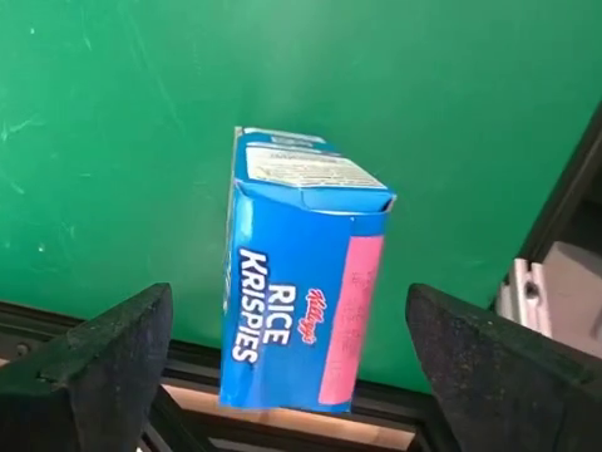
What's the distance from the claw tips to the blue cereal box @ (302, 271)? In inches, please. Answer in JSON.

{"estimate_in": 0.5}

